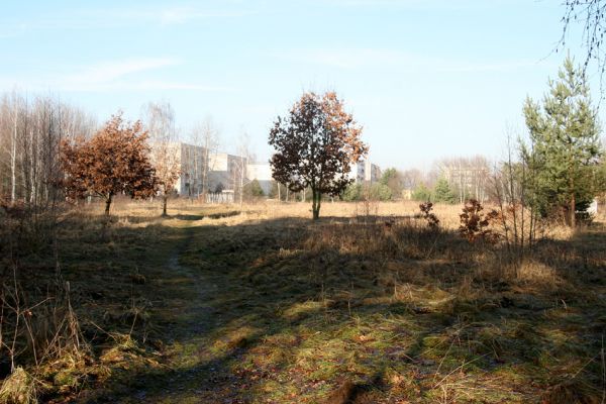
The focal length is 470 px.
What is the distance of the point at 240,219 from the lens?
20.4 meters

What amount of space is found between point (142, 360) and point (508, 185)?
8154 millimetres

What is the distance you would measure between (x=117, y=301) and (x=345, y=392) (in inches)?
160

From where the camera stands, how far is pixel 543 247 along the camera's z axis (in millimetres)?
9742

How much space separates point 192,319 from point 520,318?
12.4 feet

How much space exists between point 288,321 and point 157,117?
38.5 metres

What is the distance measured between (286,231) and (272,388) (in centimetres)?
1077

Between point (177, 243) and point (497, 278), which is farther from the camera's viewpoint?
point (177, 243)

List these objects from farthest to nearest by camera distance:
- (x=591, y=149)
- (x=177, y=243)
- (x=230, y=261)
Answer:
(x=591, y=149), (x=177, y=243), (x=230, y=261)

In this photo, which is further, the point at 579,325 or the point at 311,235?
the point at 311,235

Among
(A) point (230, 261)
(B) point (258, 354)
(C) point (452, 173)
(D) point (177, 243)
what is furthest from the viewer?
(C) point (452, 173)

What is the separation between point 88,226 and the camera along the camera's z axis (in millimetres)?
15055

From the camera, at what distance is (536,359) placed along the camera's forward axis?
12.4 ft

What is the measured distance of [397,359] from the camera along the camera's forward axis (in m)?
4.03

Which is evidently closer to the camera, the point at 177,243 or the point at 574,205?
the point at 177,243

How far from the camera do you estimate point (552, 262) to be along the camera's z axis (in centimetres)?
807

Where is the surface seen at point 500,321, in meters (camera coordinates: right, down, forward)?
(2.01, 1.22, 4.82)

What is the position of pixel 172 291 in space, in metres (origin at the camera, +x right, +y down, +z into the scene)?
(-2.06, 1.41, 7.45)

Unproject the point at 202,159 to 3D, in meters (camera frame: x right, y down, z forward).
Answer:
(-12.84, -5.49, 60.38)

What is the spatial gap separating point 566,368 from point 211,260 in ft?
27.0

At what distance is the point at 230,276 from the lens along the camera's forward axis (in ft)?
29.5

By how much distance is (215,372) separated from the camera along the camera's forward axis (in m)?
4.11

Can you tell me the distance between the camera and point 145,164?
21047 millimetres
